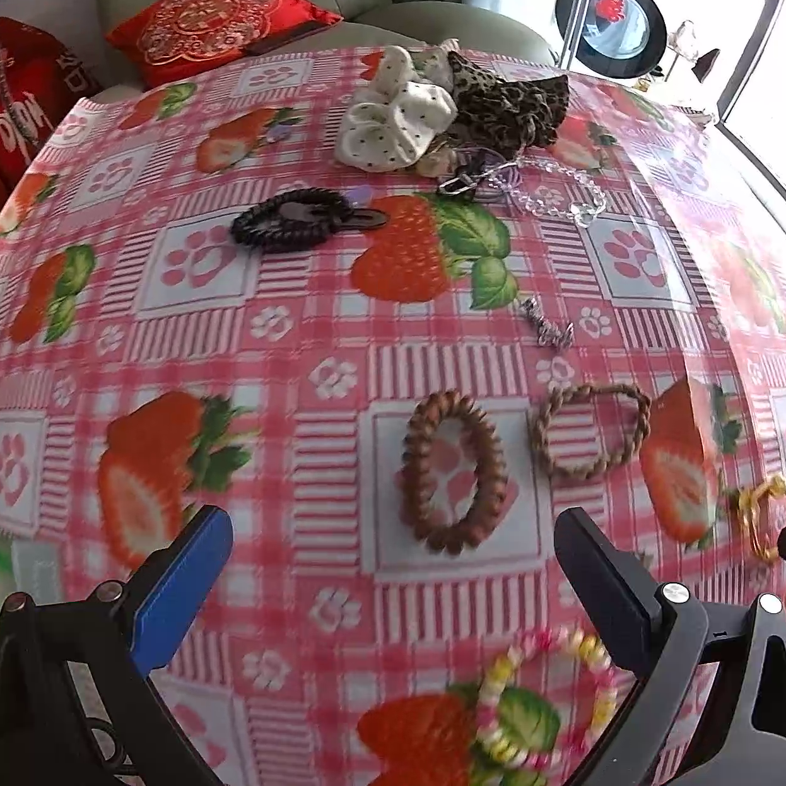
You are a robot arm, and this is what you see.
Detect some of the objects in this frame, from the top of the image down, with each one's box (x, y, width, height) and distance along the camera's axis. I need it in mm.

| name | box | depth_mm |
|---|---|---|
| leopard print scrunchie | [448, 51, 121, 108] | 196 |
| black braided hair tie | [230, 188, 128, 65] | 182 |
| silver hair clip | [520, 296, 55, 57] | 169 |
| brown braided bracelet | [530, 384, 122, 99] | 154 |
| brown braided bracelet | [401, 390, 106, 164] | 125 |

